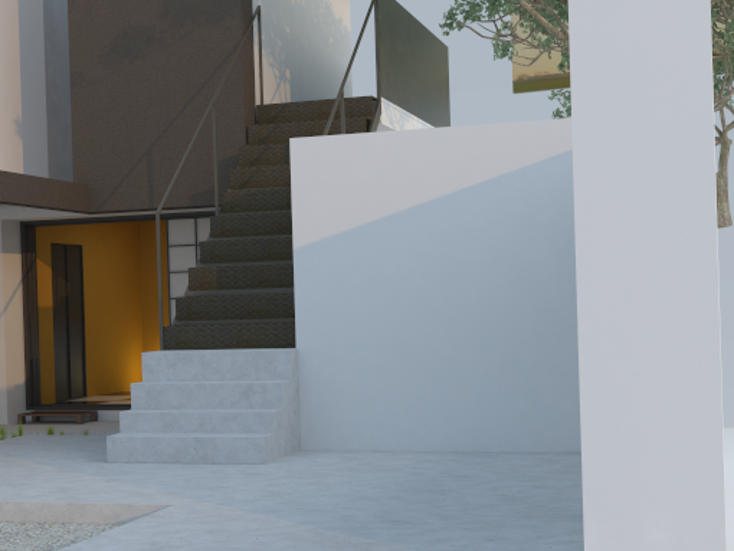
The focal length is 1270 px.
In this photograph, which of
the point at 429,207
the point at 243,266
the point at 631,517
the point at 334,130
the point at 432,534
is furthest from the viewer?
the point at 334,130

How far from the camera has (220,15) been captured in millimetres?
11577

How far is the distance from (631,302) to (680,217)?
0.34m

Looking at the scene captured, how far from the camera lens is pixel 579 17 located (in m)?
4.60

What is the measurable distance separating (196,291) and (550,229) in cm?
298

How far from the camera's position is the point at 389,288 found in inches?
352

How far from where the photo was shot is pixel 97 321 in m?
14.4

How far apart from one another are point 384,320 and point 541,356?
1119 mm

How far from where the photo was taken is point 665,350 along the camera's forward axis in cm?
451

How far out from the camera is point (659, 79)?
14.8 feet

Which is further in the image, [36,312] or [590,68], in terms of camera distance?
[36,312]

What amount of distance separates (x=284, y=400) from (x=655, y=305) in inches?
181

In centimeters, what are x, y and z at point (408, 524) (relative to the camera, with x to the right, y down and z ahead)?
(19, 118, 598)

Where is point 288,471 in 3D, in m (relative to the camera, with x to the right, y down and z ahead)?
(-0.50, 1.24, 7.98)

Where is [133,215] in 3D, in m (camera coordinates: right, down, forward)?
(-2.31, -0.60, 12.51)

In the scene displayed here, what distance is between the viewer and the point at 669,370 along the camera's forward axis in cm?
450

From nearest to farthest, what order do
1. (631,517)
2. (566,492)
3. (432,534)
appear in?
(631,517), (432,534), (566,492)

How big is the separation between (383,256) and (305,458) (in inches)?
59.5

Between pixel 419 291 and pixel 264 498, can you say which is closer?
pixel 264 498

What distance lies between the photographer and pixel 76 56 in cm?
1196

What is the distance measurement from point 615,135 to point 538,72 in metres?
19.0

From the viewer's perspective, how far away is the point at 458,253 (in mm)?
8804

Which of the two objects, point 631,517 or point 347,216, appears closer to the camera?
point 631,517
